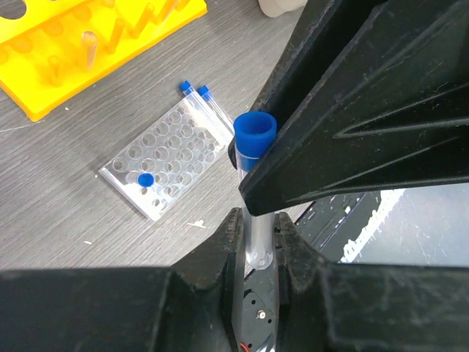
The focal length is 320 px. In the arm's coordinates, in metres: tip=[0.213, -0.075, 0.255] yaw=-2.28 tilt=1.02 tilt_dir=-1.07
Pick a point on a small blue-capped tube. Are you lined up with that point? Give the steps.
Small blue-capped tube: pixel (256, 140)
Spot straight below the gripper: (154, 203)
Offset right in the image ≈ -0.030 m, ignoring height (the point only appears right of the landing spot because of the viewpoint)
Offset up in the image ≈ 0.026 m
Image right, in the arm's axes = (cos(yaw), sin(yaw)) = (cos(-2.28), sin(-2.28)) = (-0.651, -0.759)
Image up, in the arm's axes = (-sin(yaw), cos(yaw)) = (0.759, -0.651)
Move = offset right × image right + offset up × image up = -0.030 × (-0.651, -0.759) + 0.026 × (0.759, -0.651) = (0.039, 0.006) m
New position = tip + move = (0.213, -0.075) + (0.039, 0.006) = (0.252, -0.069) m
Length of the move = √(0.039² + 0.006²) = 0.039 m
Lined up (within 0.02 m)? 0.039 ≥ 0.02, so no
